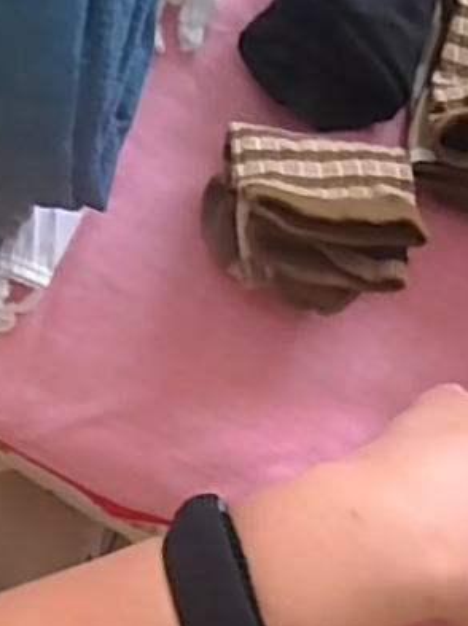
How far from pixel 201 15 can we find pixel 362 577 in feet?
0.98

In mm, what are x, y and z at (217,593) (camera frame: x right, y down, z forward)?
(-5, 82, 266)

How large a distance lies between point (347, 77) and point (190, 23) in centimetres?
8.0

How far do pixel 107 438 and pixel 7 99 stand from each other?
0.495 ft

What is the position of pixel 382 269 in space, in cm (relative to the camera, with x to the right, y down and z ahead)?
(6.4, -1.8, 40.8)

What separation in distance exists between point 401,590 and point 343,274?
166 mm

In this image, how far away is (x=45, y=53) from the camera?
0.35 meters

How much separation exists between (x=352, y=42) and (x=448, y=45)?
2.39 inches

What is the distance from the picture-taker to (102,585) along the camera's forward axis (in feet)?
0.90

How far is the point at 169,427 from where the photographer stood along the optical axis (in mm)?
425

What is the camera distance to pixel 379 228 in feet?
1.32

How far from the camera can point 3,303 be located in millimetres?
422

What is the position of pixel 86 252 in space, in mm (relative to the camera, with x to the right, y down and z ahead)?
(-65, -25, 437)

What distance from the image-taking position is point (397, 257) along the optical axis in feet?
1.35

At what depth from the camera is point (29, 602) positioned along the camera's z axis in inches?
10.81

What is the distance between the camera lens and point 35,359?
436 mm

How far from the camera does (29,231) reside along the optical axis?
427 mm

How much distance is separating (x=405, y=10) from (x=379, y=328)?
0.14m
